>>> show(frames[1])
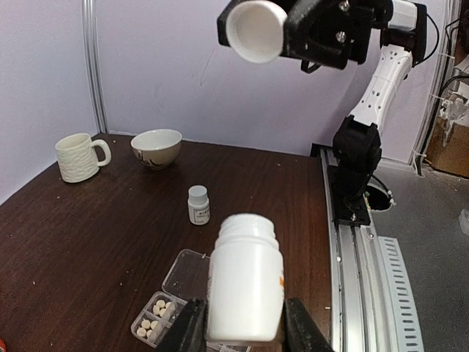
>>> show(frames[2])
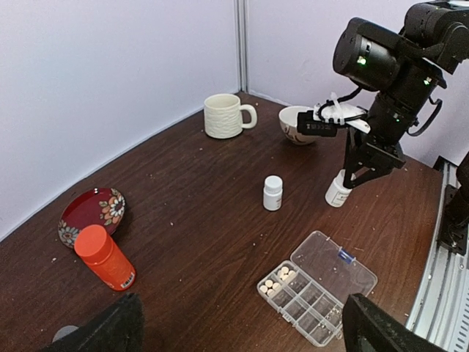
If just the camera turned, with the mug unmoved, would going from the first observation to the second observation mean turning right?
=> no
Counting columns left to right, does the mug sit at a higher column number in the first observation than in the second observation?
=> no
